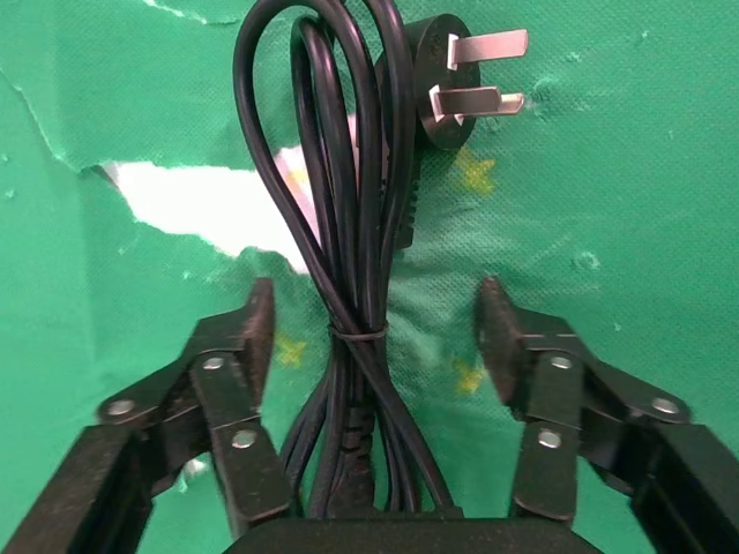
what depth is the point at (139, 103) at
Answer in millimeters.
Around 186 millimeters.
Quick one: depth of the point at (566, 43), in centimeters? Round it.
Around 16 centimeters.
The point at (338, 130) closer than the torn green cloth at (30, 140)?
Yes.
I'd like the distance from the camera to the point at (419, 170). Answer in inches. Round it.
Around 7 inches.
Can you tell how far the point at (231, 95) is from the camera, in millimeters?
Around 178 millimeters.
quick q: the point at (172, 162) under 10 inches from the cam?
Yes.
